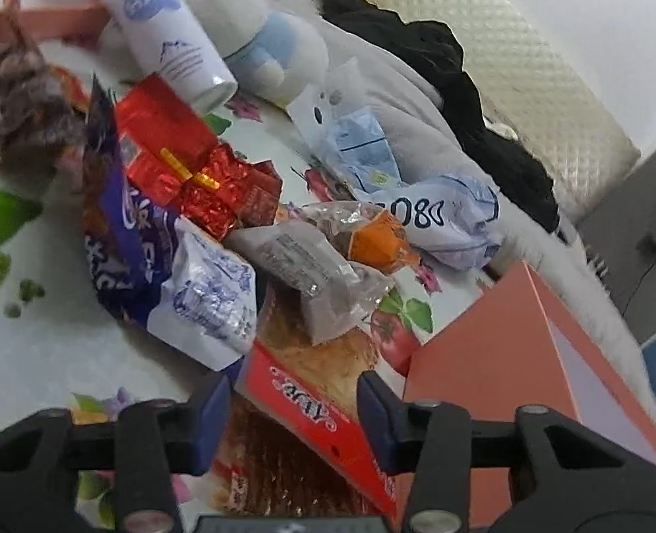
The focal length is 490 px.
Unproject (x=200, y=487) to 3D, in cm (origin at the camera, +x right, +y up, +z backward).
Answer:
(-5.0, -8.8, -17.5)

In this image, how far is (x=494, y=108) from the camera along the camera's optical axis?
1.76 m

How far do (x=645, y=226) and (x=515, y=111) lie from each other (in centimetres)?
79.9

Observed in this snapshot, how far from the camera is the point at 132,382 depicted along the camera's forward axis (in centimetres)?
18.8

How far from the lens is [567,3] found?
160.3 cm

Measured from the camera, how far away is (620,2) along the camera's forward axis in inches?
60.76

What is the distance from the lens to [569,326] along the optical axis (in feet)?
1.13

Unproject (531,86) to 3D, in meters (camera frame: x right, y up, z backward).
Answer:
(0.804, 0.698, -1.709)

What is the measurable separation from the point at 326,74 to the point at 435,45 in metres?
0.58

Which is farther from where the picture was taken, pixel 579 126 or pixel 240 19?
pixel 579 126

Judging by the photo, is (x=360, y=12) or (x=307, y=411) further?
(x=360, y=12)

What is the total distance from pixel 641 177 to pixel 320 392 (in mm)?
2096

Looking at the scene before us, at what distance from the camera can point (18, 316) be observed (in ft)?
0.55

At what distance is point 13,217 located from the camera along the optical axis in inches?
7.67

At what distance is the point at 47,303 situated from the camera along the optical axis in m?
0.18

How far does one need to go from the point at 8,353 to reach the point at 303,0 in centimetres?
86.1

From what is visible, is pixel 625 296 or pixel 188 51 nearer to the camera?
pixel 188 51
